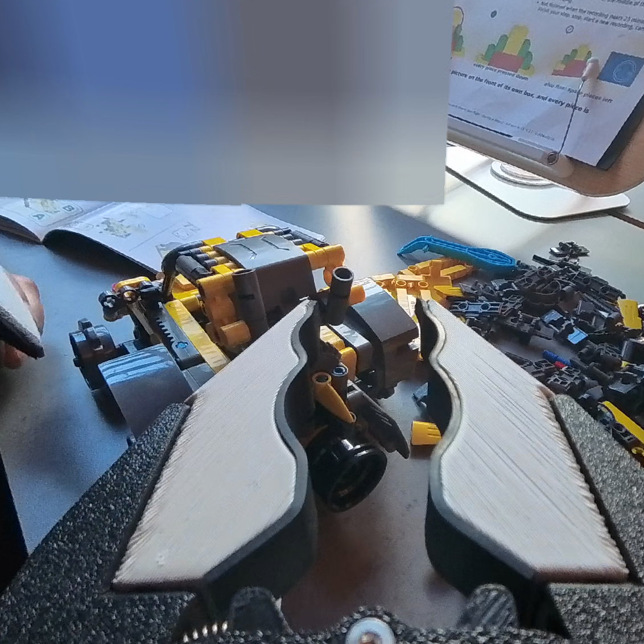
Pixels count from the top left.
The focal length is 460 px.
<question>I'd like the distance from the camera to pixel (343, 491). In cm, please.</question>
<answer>17.9 cm</answer>
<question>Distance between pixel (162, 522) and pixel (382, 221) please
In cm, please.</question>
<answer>40.8 cm</answer>
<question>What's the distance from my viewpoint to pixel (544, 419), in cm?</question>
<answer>8.4 cm</answer>
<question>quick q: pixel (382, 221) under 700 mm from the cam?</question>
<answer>Yes</answer>
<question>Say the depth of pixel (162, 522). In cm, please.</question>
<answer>7.1 cm</answer>
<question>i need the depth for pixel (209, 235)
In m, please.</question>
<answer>0.385 m</answer>
